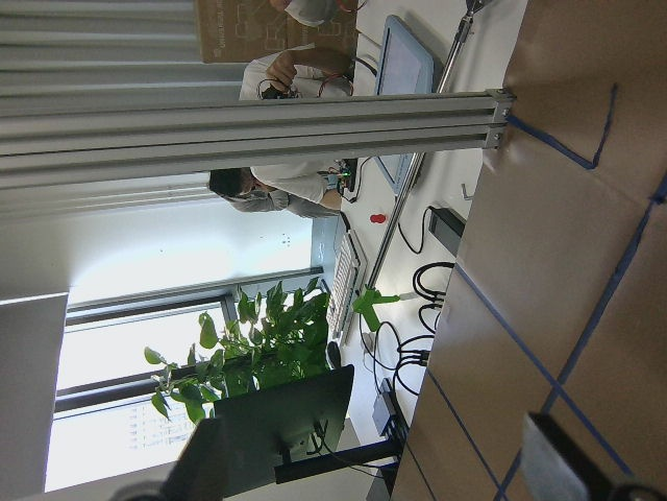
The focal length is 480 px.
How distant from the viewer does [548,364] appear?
0.57 metres

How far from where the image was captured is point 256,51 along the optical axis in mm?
2758

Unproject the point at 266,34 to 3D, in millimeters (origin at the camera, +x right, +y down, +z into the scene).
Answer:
(-391, -1212, 2728)

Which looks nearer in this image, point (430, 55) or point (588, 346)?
point (588, 346)

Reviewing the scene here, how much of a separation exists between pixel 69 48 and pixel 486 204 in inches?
120.70

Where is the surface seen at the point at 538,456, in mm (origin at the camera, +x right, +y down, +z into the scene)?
(56, 57, 134)

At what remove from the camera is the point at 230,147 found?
0.48m

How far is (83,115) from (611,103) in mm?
477

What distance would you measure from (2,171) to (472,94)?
48.2cm

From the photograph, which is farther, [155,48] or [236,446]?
[155,48]

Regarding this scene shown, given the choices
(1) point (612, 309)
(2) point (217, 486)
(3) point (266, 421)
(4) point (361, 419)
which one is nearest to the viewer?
(2) point (217, 486)

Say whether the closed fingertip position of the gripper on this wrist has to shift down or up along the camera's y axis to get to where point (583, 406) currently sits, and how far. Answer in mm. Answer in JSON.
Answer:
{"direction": "down", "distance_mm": 113}

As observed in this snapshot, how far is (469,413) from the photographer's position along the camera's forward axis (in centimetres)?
76.0

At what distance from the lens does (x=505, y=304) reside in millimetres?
635

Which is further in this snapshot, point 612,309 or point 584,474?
point 612,309

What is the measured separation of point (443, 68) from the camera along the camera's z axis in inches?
32.23

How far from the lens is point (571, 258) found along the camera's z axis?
51.6cm

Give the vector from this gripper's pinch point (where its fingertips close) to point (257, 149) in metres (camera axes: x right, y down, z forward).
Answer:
(-0.091, -0.160, 0.335)

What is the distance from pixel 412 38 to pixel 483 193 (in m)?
0.36

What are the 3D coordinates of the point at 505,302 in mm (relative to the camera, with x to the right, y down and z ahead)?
(223, 67, 634)

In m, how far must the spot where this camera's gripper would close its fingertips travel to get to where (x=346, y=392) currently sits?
1.00

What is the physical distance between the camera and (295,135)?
1.637 ft

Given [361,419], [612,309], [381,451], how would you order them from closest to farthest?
[612,309] < [381,451] < [361,419]

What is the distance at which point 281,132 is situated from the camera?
0.49 meters

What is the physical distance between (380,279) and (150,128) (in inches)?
33.35

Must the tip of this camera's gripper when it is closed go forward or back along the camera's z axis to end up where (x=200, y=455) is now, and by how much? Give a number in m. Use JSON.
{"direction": "back", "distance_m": 0.039}

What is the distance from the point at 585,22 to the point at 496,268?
30.5cm
